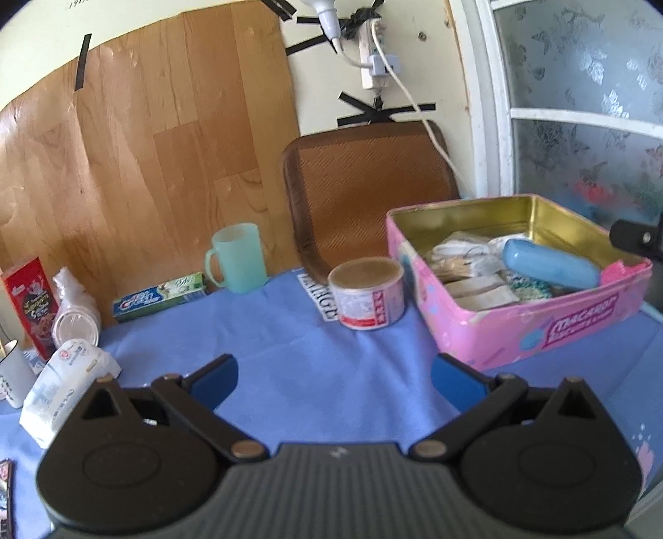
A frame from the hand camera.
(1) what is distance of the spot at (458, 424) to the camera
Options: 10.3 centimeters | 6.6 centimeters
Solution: 6.6 centimeters
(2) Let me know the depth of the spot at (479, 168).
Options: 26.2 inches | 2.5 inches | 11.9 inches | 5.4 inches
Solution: 26.2 inches
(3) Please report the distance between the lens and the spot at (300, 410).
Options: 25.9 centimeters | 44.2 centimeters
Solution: 25.9 centimeters
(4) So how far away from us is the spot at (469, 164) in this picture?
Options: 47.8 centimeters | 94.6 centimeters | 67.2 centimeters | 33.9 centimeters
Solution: 67.2 centimeters
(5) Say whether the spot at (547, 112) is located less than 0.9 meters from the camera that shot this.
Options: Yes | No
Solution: Yes
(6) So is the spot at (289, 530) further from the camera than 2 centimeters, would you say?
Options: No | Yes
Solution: Yes
